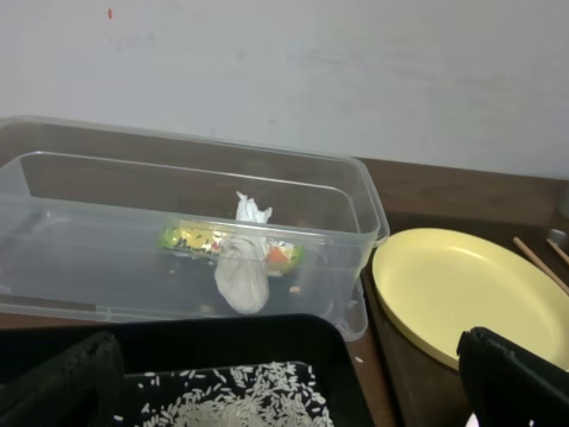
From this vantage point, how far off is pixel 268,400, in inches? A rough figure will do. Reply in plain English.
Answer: The estimated depth of pixel 268,400 from the camera is 10 inches.
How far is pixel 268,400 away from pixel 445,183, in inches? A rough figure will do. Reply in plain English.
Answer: Straight-line distance, pixel 268,400 to pixel 445,183: 18 inches.
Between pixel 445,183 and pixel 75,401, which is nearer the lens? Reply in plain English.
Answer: Between pixel 445,183 and pixel 75,401, the nearer to the camera turns out to be pixel 75,401.
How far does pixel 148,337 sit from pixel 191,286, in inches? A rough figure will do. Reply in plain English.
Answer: A string stretched from pixel 191,286 to pixel 148,337 would measure 2 inches.
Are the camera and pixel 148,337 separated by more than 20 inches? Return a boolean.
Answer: false
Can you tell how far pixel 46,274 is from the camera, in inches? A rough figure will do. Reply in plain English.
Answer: The distance from the camera to pixel 46,274 is 11 inches.
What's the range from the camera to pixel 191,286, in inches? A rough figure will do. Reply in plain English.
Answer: From the lens, pixel 191,286 is about 11 inches away.
